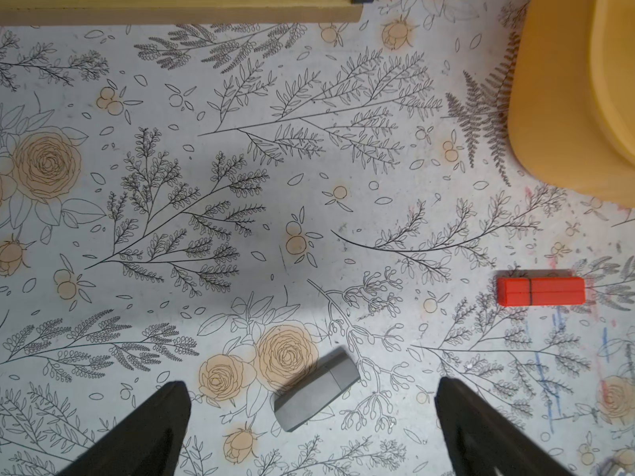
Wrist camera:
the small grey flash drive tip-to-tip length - 5 centimetres
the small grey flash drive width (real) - 2 centimetres
